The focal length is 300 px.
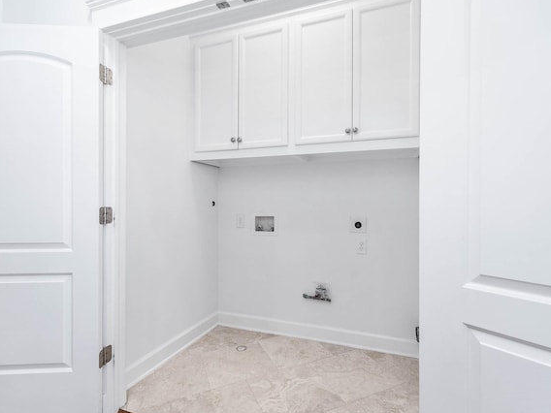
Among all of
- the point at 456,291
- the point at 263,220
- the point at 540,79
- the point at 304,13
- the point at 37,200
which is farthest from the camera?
the point at 263,220

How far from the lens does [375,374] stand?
79.3 inches

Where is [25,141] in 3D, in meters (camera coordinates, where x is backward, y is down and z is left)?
(-1.42, -0.32, 1.21)

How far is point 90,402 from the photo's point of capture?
57.9 inches

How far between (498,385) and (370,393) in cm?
117

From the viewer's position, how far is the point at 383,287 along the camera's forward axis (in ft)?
7.75

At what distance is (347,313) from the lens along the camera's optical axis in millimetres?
2454

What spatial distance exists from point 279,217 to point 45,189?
5.56ft

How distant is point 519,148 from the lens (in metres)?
0.79

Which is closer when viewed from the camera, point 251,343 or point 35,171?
point 35,171

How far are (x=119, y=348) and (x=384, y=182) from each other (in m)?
2.10

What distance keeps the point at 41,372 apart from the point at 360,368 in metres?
1.89

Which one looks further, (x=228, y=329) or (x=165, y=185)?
(x=228, y=329)

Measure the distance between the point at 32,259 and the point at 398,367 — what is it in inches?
91.4

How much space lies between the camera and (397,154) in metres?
2.21

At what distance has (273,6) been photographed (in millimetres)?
1322

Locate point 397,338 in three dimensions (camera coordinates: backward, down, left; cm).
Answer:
(-230, 102, -93)

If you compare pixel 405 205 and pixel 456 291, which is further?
pixel 405 205

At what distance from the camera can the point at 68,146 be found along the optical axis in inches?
57.5

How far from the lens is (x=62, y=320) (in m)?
1.46

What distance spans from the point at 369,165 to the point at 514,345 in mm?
1737

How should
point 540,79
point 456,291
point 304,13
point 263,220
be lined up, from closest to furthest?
1. point 540,79
2. point 456,291
3. point 304,13
4. point 263,220

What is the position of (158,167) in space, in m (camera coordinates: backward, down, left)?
(-2.08, -0.28, 0.82)
